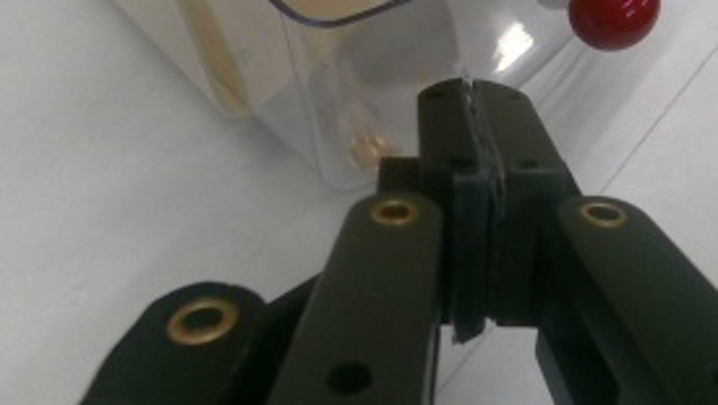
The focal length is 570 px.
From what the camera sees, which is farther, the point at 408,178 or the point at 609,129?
the point at 609,129

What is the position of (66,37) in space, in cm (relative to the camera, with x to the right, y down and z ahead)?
(-8.3, -4.7, 17.1)

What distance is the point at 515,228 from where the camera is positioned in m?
0.085

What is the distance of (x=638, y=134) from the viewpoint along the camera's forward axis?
0.153 metres

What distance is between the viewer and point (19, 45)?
0.170 m

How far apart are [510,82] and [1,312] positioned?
0.464 ft

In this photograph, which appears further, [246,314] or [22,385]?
[22,385]

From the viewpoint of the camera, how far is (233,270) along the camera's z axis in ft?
0.474

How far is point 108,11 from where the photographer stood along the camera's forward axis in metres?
0.173

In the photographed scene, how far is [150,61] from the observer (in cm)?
16.7

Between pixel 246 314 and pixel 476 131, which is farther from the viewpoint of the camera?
pixel 476 131

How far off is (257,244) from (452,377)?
5.8 cm

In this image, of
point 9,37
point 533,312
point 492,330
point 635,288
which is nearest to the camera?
point 635,288

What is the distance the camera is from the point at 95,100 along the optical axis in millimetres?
163

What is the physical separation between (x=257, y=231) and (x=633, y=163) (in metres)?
0.103

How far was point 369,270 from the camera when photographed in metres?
0.070

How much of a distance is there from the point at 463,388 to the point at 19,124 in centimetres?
13.4

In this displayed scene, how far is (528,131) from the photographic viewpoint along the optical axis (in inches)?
3.74

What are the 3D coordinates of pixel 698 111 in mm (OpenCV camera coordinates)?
(100, -27, 155)

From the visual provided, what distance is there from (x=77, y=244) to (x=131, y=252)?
14 millimetres

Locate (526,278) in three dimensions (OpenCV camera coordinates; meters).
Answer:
(0.026, 0.012, 0.087)

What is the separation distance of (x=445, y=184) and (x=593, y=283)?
29 mm

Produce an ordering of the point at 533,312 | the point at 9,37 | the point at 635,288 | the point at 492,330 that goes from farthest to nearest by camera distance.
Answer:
the point at 9,37, the point at 492,330, the point at 533,312, the point at 635,288
